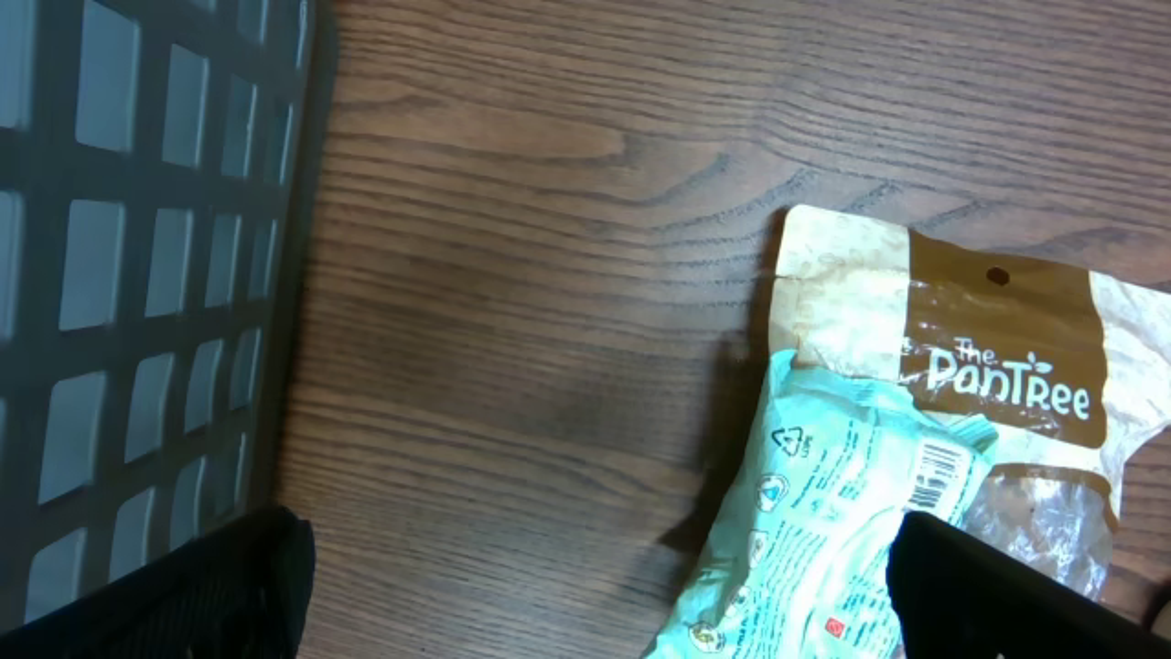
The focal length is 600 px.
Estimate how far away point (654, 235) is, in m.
0.23
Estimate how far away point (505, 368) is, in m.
0.24
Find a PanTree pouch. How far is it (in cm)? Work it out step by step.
Pixel: (1018, 339)
Endpoints: (771, 331), (1135, 448)
Span in pixels = sqrt((1135 - 771)**2 + (448 - 331)**2) = 382 px
Actual span ~ 12.9 cm
Distance = focal length * actual span / span in pixels = 600 * 12.9 / 382 = 20.3 cm
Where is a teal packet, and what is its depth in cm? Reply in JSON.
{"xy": [855, 464], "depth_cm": 18.0}
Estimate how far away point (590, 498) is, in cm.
24.3
